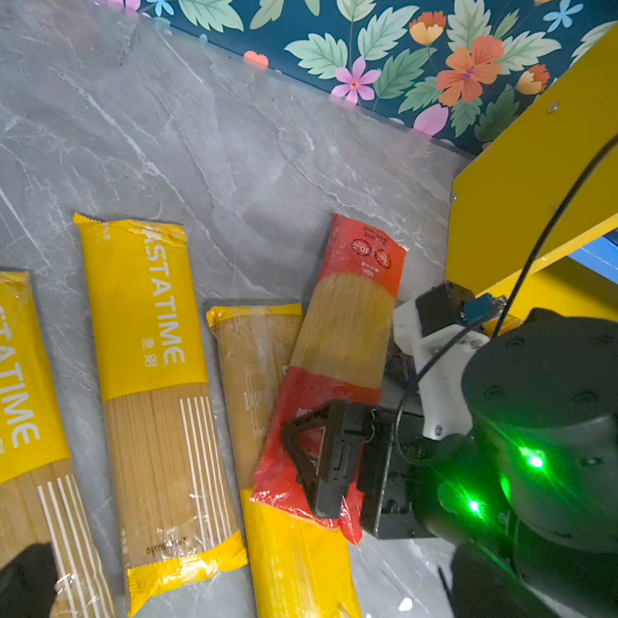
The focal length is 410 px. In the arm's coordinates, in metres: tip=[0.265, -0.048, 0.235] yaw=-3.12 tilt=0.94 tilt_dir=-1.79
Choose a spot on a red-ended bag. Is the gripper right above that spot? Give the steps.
Red-ended bag: at (346, 320)
Going straight down, the gripper lands at: (158, 550)
Offset right in the image ~ 0.145 m
Offset up in the image ~ 0.169 m
Image right, in the arm's axes = (cos(yaw), sin(yaw)) = (cos(-3.12), sin(-3.12)) = (-1.000, -0.022)
Image up, in the arm's axes = (-sin(yaw), cos(yaw)) = (0.022, -1.000)
Move = offset right * image right + offset up * image up = 0.145 * (-1.000, -0.022) + 0.169 * (0.022, -1.000) = (-0.141, -0.172) m
Goal = tip + move = (0.265, -0.048) + (-0.141, -0.172) = (0.124, -0.220) m
Length of the move = sqrt((-0.141)**2 + (-0.172)**2) = 0.222 m
Lined up (within 0.02 m)? 0.222 >= 0.02, so no
